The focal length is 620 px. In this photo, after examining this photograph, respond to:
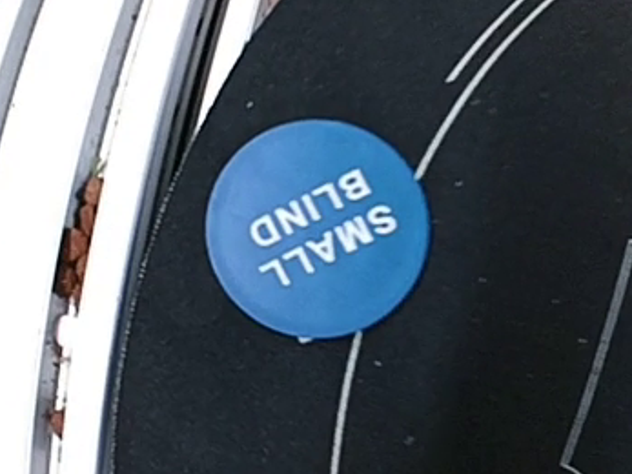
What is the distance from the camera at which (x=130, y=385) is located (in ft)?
0.44

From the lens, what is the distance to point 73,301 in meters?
0.14

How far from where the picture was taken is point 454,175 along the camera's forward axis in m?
0.14

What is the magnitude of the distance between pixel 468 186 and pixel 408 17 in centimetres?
4.5

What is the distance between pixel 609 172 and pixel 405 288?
60 millimetres

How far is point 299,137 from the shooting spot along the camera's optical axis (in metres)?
0.14

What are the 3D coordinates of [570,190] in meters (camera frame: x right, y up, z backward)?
(0.061, 0.012, -0.140)

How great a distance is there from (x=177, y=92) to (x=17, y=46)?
1.86 inches

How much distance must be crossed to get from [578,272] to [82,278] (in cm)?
11.8

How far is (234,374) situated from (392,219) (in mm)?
49

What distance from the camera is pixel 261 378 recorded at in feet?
0.44

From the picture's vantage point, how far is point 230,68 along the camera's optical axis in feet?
0.48

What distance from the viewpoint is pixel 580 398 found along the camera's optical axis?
134mm

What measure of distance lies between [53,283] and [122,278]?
1.8 centimetres

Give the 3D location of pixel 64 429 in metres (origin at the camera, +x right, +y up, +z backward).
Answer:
(-0.060, -0.044, -0.134)

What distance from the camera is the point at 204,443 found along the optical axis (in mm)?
132

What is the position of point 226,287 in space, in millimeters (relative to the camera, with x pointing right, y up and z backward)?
(-19, -11, -133)

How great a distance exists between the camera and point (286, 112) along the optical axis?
5.56 inches
